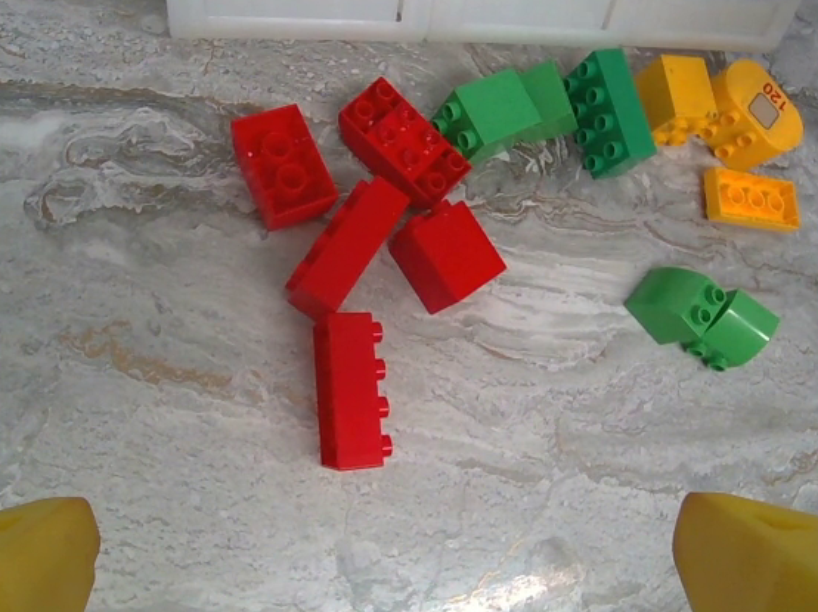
Operator: If the orange lego at [740, 199] started tipping sideways toward the red block at [284, 170], which side of the orange lego at [740, 199], left or right as the camera sees it, would need a brace?
[A] right
[B] left
Robot: [B]
Operator: Would shifting the red block at [284, 170] a little to the right in the picture bring it closer to the green brick at [614, 137] there?
[A] no
[B] yes
Robot: [B]
Operator: If the green brick at [614, 137] started tipping sideways toward the orange lego at [740, 199], which side of the green brick at [614, 137], left or right as the camera sees it, would need a brace?
[A] right
[B] left
Robot: [A]
